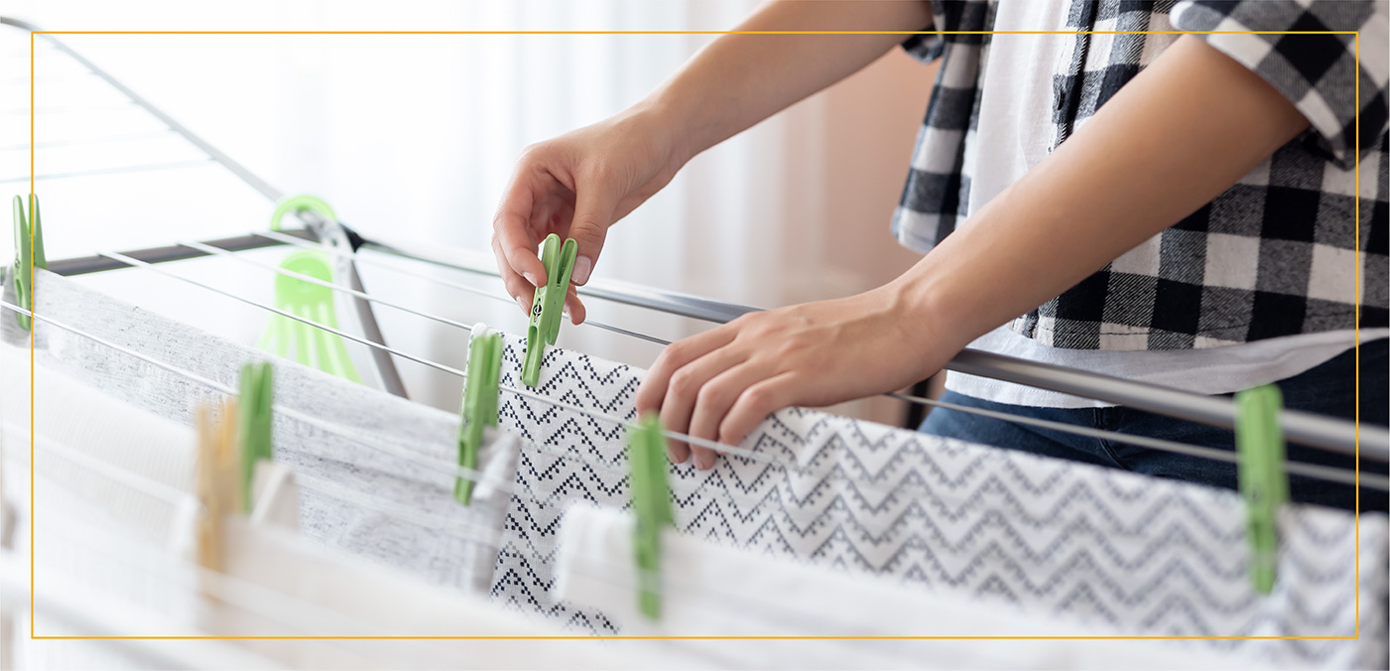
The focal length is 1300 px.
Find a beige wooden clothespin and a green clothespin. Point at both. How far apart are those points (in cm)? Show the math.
Beige wooden clothespin: at (215, 480), depth ≈ 48.0 cm
Green clothespin: at (649, 507), depth ≈ 46.8 cm
Difference in the image plane ≈ 16.1 cm
Depth difference = 48.0 - 46.8 = 1.2 cm
Total distance = √(difference in the image plane² + depth difference²) = √(16.1² + 1.2²) = 16.1 cm
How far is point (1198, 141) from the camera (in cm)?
55.4
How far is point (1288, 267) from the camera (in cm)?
66.7
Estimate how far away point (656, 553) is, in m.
0.48
